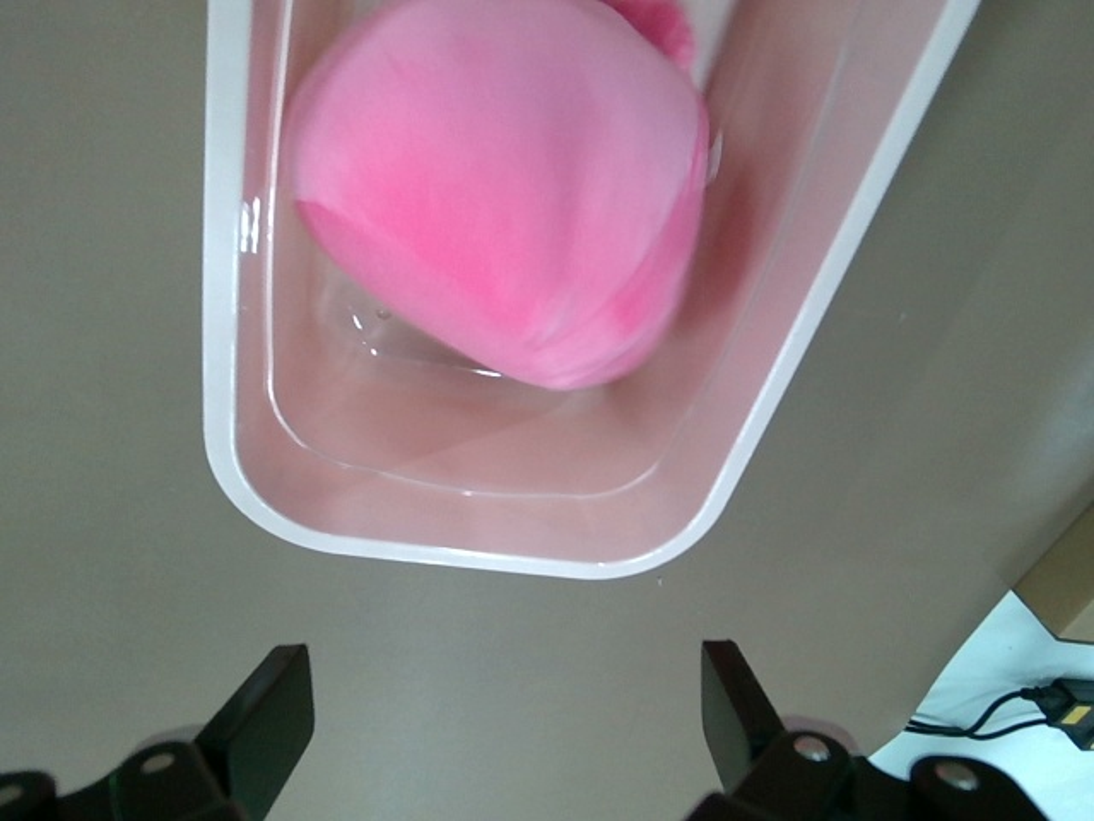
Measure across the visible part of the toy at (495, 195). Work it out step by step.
Physical size ~ 16.4 cm
Opposite edges: (294, 195), (701, 195)
Size in pixels = 701 - 294 = 407 px
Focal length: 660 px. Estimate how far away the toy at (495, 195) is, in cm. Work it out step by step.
Distance from the camera = focal length * physical size / size in pixels = 660 * 16.4 / 407 = 26.6 cm
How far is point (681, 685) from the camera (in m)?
0.633
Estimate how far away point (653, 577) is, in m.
0.550
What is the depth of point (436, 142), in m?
0.247
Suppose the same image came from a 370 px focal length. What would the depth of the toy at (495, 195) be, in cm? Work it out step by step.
Distance from the camera = focal length * physical size / size in pixels = 370 * 16.4 / 407 = 14.9 cm
